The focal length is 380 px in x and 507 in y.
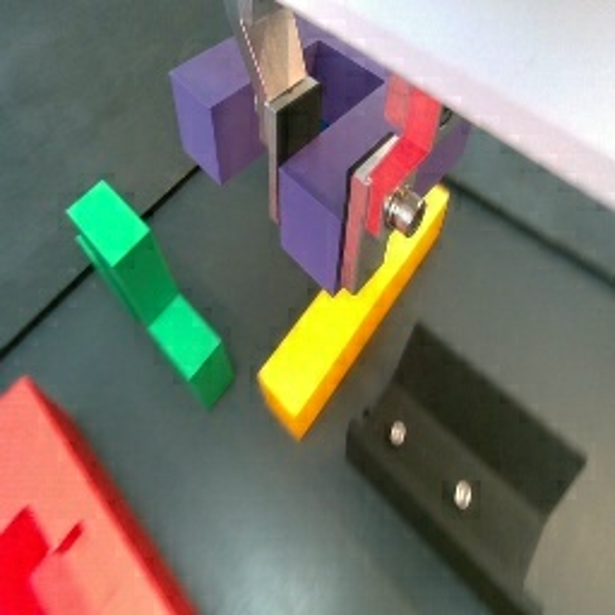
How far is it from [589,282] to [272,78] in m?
0.321

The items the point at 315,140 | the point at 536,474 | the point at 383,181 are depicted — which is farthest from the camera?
the point at 536,474

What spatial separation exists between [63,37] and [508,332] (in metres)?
0.438

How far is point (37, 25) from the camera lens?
0.330 metres

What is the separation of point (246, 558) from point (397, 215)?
0.684 feet

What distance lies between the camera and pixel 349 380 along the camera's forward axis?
0.983 ft

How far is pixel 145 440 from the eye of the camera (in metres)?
0.290

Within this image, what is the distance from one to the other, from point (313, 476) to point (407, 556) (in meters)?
0.073

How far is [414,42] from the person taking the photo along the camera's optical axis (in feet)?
0.219

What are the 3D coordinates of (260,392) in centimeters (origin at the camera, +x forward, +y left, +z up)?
(30.1, 3.2, -4.9)

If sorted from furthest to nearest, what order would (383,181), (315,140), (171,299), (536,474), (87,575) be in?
(171,299) → (536,474) → (87,575) → (315,140) → (383,181)

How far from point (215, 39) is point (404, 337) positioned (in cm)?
32.0

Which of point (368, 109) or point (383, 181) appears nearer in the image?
point (383, 181)

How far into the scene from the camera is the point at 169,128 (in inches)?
15.50

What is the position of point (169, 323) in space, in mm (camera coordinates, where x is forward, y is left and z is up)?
(280, 97, -7)

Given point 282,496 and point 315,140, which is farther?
point 282,496

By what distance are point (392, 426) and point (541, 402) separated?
117 millimetres

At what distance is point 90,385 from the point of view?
0.314 m

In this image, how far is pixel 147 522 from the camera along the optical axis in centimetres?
26.5

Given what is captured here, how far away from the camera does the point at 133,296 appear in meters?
0.257

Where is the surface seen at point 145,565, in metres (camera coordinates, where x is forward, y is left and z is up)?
(0.209, 0.087, -0.108)

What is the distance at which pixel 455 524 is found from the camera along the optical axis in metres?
0.206

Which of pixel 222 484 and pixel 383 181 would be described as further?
pixel 222 484
